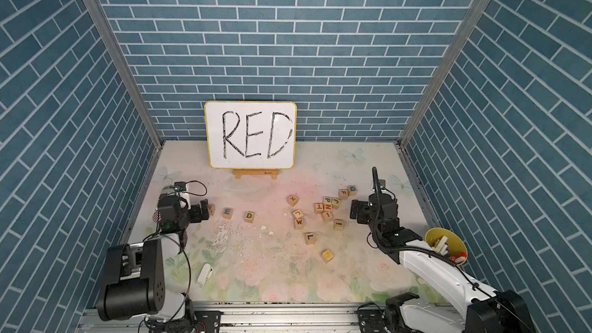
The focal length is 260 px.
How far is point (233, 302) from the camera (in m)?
0.817
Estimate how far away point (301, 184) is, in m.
1.078
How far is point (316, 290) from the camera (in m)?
0.817
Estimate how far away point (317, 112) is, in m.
1.138
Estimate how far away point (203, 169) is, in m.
1.122
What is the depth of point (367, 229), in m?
0.953
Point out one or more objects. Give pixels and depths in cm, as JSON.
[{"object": "wooden block purple L", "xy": [310, 237], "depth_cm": 90.1}, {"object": "small white bottle", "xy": [207, 269], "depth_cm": 81.8}]
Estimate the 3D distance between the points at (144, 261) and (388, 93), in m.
1.047
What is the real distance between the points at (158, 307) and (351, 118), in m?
1.024
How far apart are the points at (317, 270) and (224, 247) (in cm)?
32.9
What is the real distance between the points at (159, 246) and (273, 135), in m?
0.621
